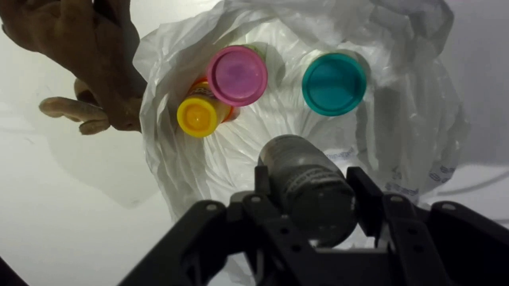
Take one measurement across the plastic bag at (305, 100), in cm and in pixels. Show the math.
True size ~ 28.2 cm
Edge pixels: (140, 114), (453, 89)
Size in pixels = sqrt((453 - 140)**2 + (114 - 89)**2) = 314 px
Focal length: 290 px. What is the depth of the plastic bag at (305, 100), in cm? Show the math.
Depth = focal length * true size / size in pixels = 290 * 28.2 / 314 = 26.0 cm
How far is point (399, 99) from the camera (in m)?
0.256
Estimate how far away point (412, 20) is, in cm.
21.0
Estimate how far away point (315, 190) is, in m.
0.137
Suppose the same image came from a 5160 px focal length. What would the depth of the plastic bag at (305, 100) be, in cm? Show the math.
Depth = focal length * true size / size in pixels = 5160 * 28.2 / 314 = 463.4 cm
